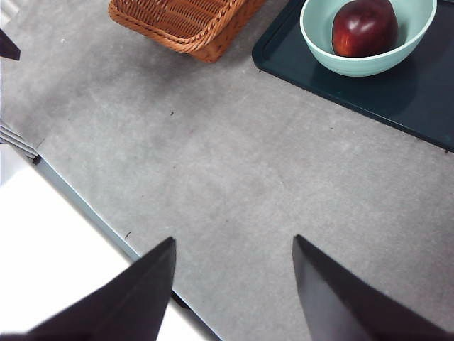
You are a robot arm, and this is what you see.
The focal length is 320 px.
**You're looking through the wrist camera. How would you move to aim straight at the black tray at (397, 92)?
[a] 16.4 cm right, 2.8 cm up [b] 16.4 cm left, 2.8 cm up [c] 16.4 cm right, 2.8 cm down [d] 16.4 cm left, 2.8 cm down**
[a] 16.4 cm right, 2.8 cm up

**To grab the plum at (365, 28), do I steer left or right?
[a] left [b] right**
[b] right

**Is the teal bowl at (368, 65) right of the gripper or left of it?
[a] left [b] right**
[b] right

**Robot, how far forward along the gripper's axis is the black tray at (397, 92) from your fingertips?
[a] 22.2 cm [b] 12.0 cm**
[a] 22.2 cm

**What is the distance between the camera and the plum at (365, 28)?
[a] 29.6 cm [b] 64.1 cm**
[a] 29.6 cm

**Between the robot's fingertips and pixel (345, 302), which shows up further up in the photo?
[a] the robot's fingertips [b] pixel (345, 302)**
[a] the robot's fingertips

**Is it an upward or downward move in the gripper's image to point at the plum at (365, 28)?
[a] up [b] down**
[a] up

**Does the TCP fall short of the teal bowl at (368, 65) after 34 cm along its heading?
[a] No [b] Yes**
[a] No

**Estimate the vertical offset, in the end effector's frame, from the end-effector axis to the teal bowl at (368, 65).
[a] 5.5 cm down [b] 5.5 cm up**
[b] 5.5 cm up

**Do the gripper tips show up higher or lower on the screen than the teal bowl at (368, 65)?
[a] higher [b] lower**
[b] lower

